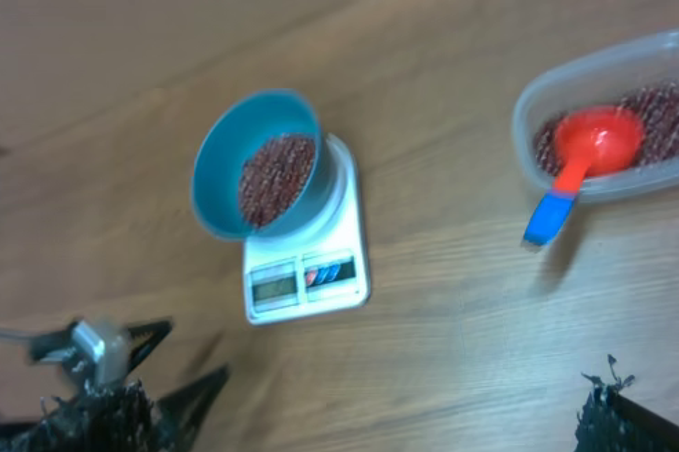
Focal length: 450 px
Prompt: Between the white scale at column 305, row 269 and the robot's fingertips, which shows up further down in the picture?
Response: The robot's fingertips.

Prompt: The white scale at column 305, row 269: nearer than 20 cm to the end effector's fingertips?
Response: Nope.

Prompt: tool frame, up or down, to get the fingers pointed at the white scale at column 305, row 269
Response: Down.

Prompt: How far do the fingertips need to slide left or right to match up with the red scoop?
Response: Right: 19.3 cm.

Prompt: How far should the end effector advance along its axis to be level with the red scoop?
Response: 30.9 cm.

